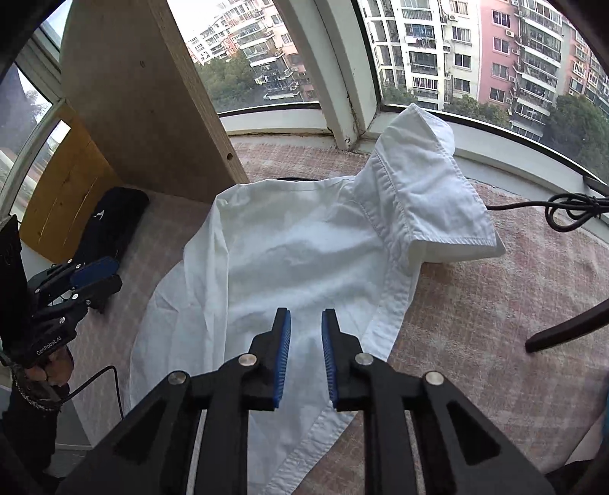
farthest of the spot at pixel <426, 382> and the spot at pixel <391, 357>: The spot at pixel <391, 357>.
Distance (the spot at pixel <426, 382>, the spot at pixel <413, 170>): 142 mm.
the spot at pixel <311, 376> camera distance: 153 mm.
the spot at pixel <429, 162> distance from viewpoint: 147 mm.
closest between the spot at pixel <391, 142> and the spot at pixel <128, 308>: The spot at pixel <391, 142>.
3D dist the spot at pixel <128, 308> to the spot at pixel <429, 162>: 432 mm.
